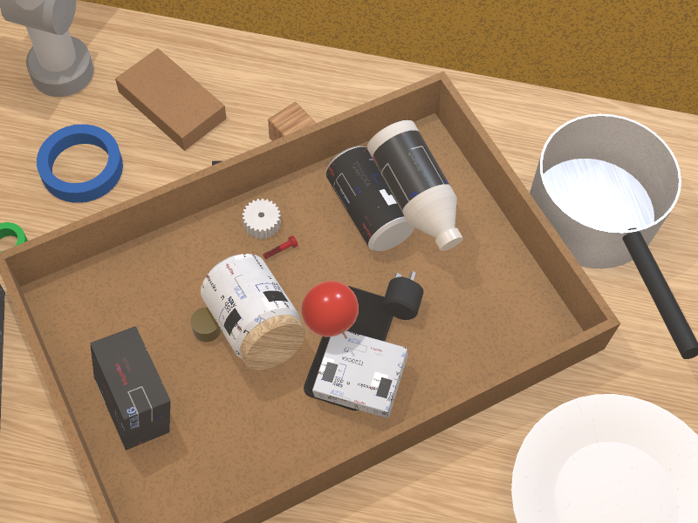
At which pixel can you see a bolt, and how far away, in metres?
[282, 247], 1.269 metres

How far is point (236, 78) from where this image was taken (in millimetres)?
1407

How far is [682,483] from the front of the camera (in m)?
1.152

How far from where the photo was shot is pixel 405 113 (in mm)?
1349

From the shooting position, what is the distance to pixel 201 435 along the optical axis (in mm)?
1166

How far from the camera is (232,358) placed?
121.0 cm

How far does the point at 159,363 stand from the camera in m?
1.205

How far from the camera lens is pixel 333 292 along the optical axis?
113.5 centimetres

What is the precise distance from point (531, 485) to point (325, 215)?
16.43 inches

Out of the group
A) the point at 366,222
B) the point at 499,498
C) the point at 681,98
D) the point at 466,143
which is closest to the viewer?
the point at 499,498

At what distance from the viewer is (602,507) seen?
1.139 metres

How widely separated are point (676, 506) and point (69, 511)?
2.192ft

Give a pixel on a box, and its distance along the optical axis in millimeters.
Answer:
(171, 98), 1349 millimeters

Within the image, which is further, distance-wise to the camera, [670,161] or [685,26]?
[685,26]

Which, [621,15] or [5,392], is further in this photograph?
[621,15]

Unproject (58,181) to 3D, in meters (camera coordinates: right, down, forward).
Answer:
(-0.364, -0.100, 1.292)

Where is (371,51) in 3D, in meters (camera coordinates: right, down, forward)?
(0.033, -0.311, 1.529)

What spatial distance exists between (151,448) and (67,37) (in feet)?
1.792
